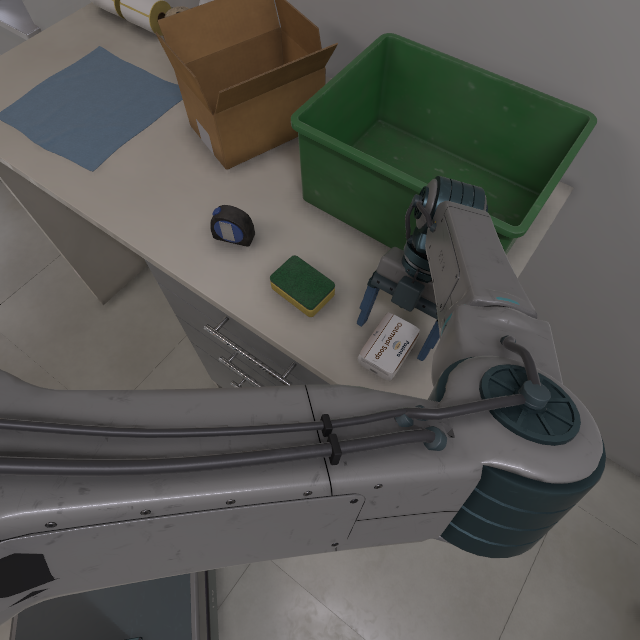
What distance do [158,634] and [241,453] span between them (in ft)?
3.820

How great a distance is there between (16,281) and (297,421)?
2.044 meters

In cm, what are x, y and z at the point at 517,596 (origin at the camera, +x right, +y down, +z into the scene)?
(57.0, 79.7, 135.5)

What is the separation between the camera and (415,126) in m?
0.954

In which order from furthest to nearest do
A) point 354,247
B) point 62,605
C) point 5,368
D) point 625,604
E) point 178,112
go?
point 5,368
point 625,604
point 62,605
point 178,112
point 354,247

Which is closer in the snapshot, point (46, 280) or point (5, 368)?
point (5, 368)

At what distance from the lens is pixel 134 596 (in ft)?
3.716

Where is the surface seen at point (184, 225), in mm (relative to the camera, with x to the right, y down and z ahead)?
(-250, -174, 867)

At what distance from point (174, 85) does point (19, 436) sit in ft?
3.460

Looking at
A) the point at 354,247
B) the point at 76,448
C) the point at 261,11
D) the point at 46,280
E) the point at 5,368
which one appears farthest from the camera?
the point at 46,280

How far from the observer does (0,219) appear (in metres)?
2.031

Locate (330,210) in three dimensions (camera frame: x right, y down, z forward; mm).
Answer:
(19, -201, 863)

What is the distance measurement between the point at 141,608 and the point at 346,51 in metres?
1.354

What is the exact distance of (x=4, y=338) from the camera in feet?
5.762

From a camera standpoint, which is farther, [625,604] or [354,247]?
[625,604]

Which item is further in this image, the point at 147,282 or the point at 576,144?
the point at 147,282

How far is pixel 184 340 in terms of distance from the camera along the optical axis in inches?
68.92

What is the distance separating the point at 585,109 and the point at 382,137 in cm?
36.6

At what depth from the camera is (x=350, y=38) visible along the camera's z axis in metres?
0.971

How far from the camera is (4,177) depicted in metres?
1.246

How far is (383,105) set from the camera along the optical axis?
96.4cm

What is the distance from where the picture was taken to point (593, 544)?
141.9 cm

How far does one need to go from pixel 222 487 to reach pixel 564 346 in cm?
127.7
